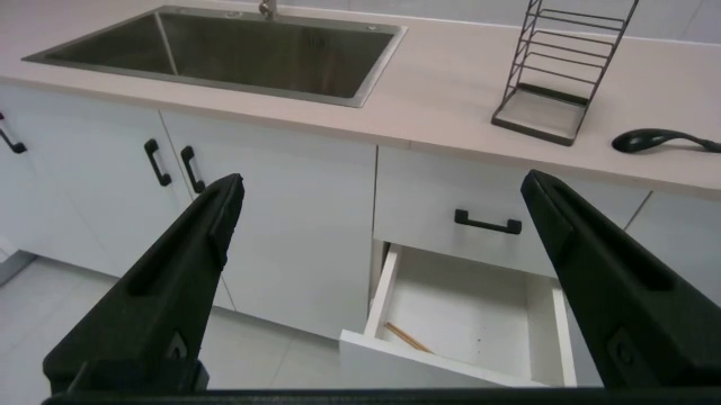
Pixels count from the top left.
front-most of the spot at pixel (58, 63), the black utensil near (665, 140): the black utensil near (665, 140)
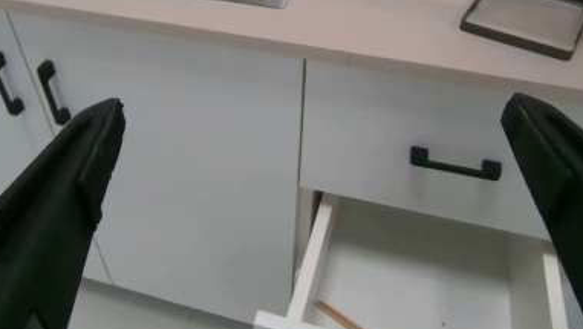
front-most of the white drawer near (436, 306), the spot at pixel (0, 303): the spot at pixel (0, 303)
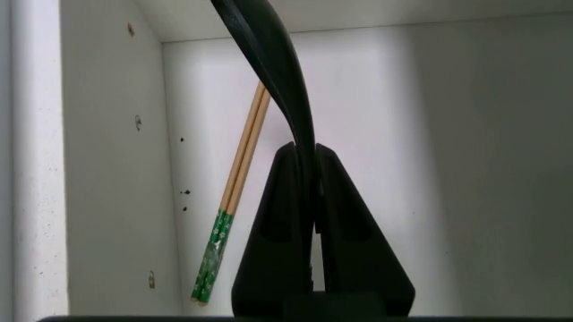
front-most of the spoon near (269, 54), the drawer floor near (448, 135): the spoon
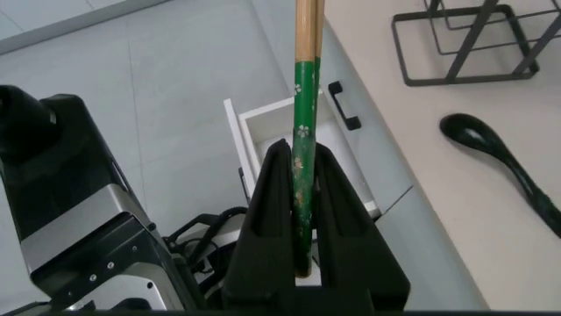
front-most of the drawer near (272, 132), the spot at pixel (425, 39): the spot at pixel (425, 39)
